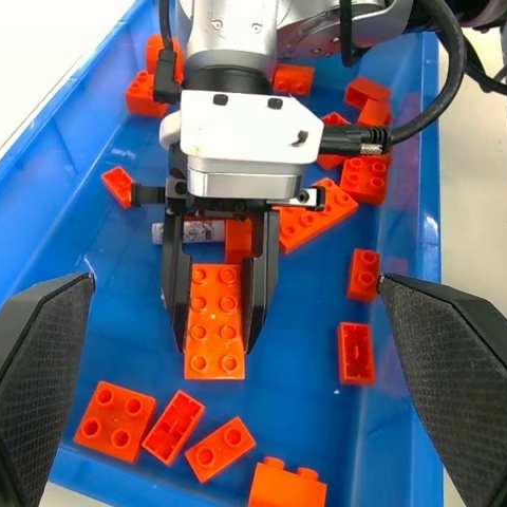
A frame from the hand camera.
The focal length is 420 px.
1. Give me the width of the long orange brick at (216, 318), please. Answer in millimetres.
29 millimetres
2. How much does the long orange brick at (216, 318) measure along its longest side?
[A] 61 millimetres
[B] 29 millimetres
A
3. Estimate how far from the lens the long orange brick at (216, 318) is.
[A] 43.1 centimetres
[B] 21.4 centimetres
B
